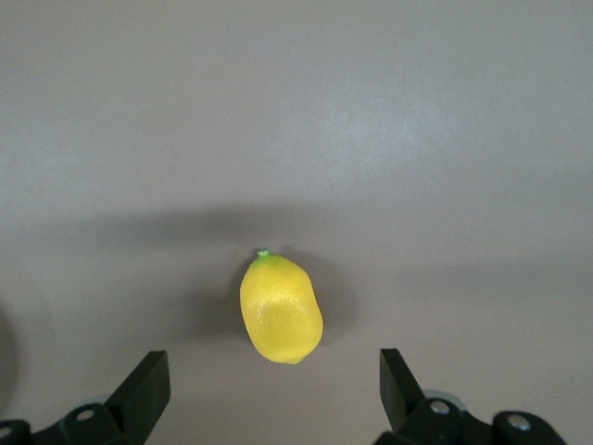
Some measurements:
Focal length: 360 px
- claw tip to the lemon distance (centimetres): 9.8
